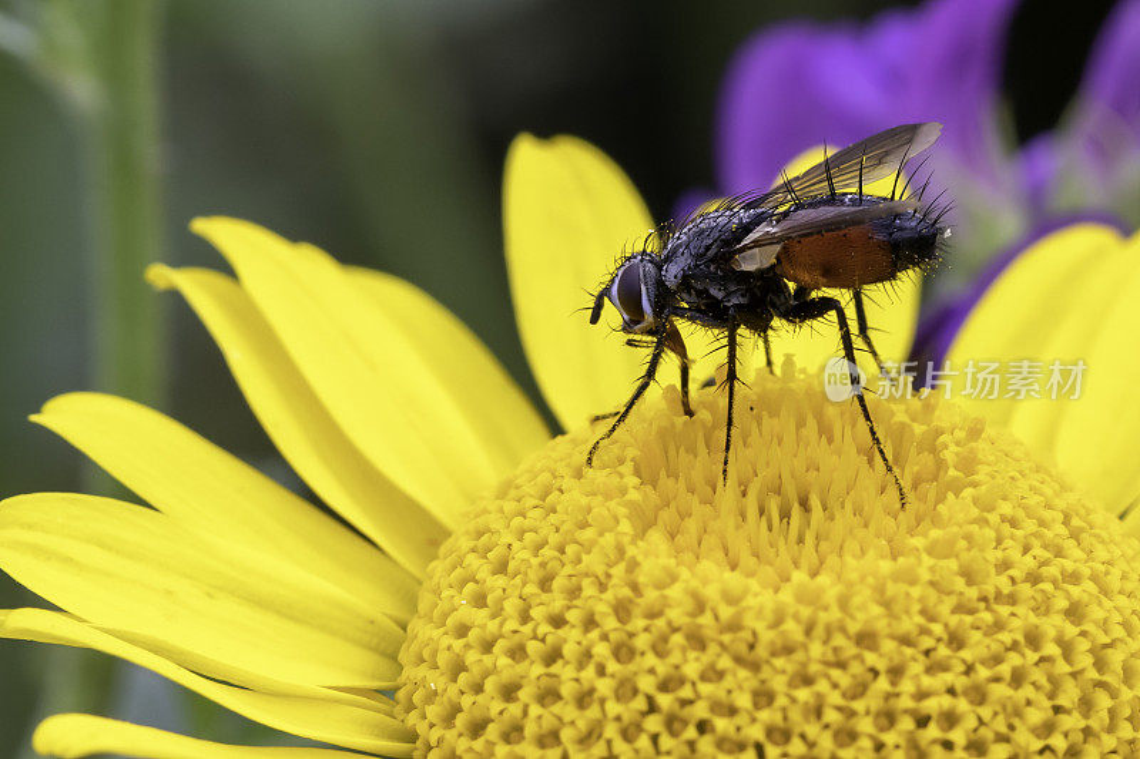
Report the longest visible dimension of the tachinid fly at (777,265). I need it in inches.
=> ~0.4 inches
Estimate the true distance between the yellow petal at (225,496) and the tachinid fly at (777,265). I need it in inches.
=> ~0.5 inches
